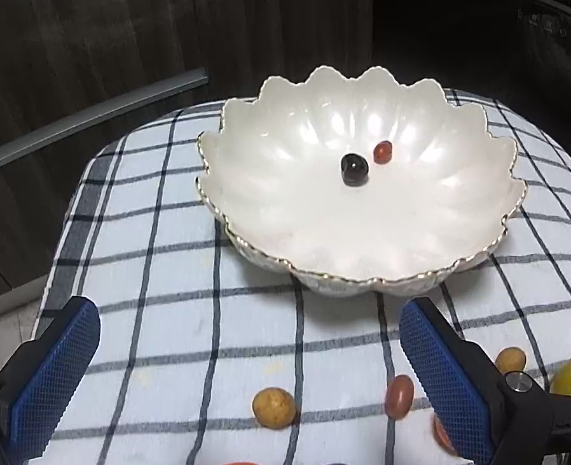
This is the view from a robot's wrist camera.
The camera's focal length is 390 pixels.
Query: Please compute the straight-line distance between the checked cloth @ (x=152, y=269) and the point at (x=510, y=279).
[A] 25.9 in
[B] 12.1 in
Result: B
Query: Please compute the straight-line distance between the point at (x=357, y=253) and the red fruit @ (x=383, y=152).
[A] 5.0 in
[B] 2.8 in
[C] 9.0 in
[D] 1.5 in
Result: A
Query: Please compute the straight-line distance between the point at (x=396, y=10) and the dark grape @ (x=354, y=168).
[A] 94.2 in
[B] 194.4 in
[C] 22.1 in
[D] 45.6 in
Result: C
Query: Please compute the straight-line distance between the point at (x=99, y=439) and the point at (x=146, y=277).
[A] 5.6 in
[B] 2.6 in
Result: A
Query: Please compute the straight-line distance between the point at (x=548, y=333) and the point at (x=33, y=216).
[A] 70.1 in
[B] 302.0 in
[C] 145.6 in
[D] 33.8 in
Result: D
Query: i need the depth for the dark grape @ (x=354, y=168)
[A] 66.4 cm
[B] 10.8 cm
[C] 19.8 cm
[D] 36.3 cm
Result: D
